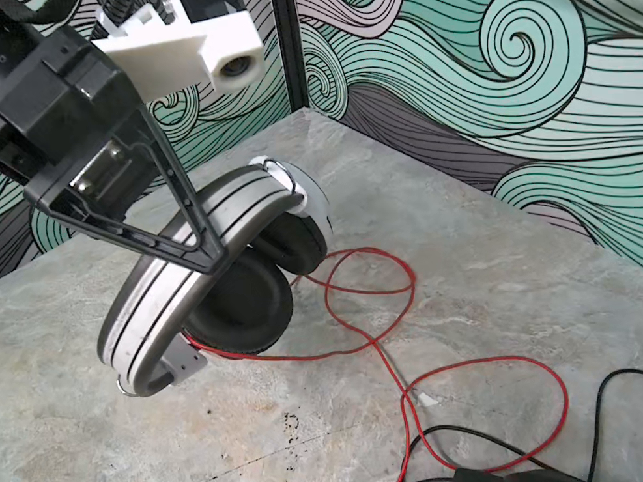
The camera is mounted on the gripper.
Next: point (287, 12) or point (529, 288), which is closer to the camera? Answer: Point (529, 288)
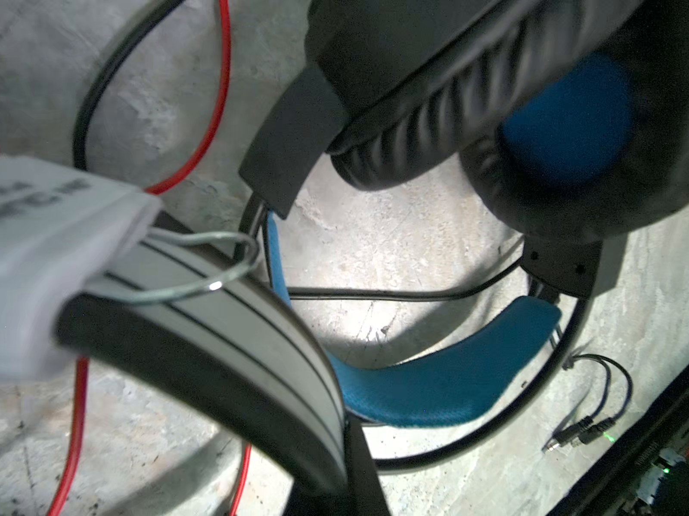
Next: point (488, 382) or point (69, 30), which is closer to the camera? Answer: Point (69, 30)
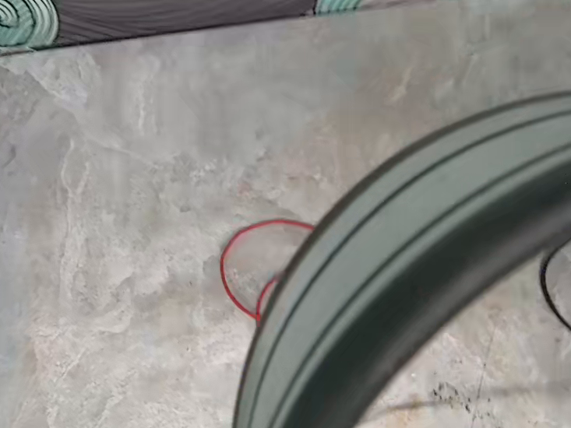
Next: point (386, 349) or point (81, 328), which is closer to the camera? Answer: Point (386, 349)
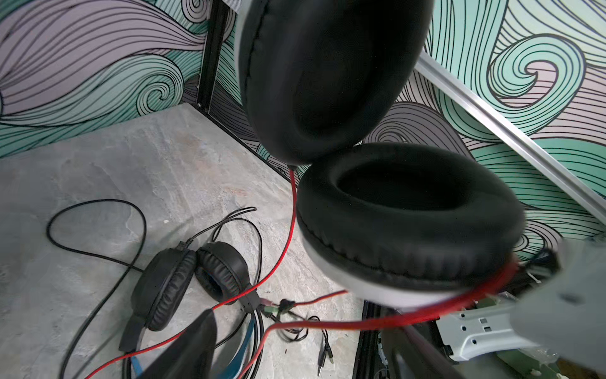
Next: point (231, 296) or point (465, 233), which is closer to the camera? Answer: Point (465, 233)
